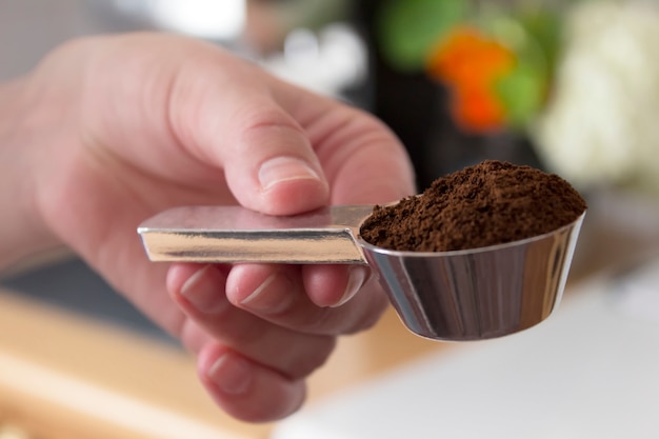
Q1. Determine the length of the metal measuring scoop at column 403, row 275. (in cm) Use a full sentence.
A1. The longest measurement of the metal measuring scoop at column 403, row 275 is around 9.5cm.

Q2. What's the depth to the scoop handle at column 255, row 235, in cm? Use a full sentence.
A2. Measured from the camera, the scoop handle at column 255, row 235 is 34.0cm away.

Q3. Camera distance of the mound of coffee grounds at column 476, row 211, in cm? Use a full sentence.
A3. The picture puts the mound of coffee grounds at column 476, row 211 at a depth of 31.6cm.

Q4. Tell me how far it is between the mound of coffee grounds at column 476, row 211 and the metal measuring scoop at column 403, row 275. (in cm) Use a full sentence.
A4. The segment joining the mound of coffee grounds at column 476, row 211 and the metal measuring scoop at column 403, row 275 has a length of 2.2cm.

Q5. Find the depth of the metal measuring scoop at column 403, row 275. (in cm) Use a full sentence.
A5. The picture puts the metal measuring scoop at column 403, row 275 at a depth of 31.4cm.

